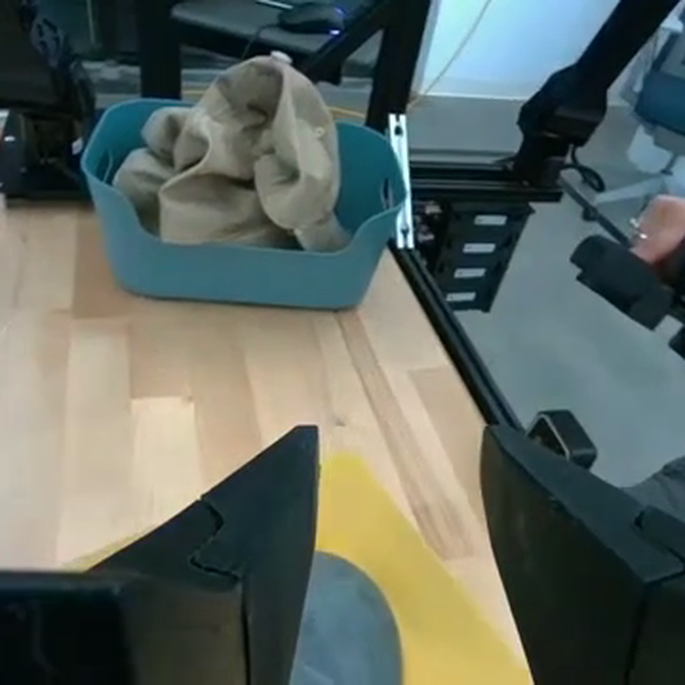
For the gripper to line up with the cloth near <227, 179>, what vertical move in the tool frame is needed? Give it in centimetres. 1.3 up
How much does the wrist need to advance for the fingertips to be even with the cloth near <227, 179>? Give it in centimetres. 43.3
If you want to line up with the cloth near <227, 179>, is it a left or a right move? left
